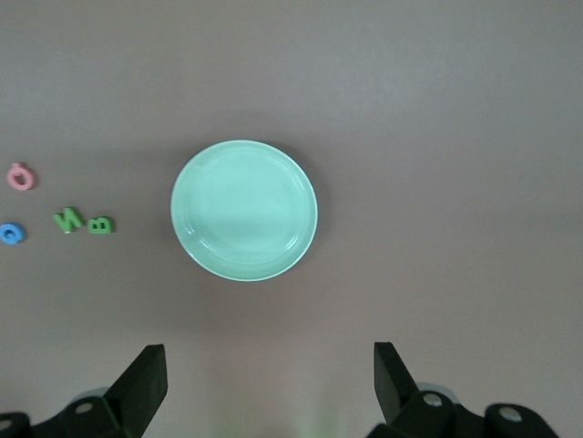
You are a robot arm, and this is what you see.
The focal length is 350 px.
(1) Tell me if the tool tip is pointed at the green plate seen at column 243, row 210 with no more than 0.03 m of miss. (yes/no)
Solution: no
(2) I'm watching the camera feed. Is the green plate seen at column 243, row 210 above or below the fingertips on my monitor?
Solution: above
